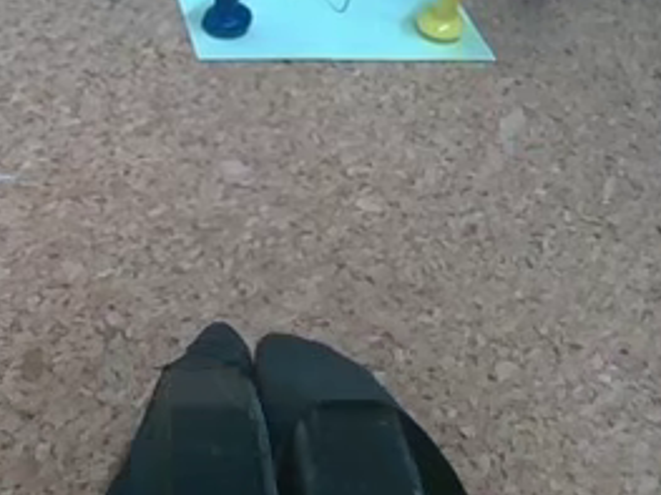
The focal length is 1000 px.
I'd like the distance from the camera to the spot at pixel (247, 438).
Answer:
7.6 cm
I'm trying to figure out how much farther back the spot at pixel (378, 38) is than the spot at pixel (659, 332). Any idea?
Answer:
3.6 cm
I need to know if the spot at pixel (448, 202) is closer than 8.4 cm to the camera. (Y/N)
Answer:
N
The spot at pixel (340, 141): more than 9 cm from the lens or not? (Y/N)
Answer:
Y
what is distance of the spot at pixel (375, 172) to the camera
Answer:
14.4 cm
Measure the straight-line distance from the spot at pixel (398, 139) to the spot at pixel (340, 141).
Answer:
0.9 cm
